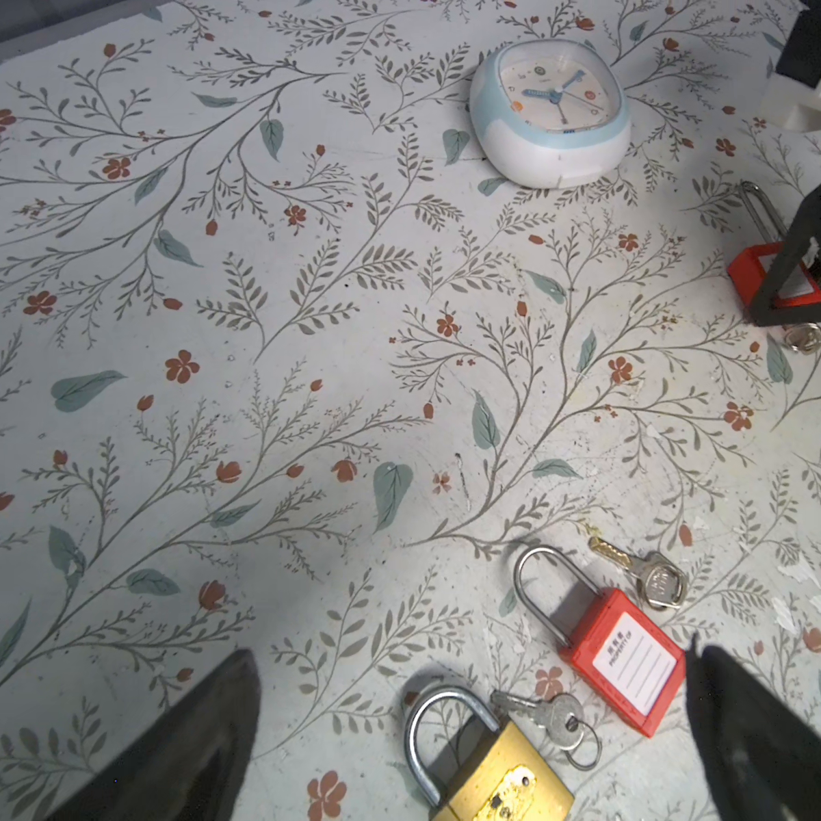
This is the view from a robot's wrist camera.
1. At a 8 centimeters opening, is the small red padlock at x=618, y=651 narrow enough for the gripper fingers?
yep
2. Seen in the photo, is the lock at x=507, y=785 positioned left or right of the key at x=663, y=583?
left
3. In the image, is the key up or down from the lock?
up
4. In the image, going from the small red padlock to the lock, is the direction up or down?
down
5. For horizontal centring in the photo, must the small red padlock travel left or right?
left
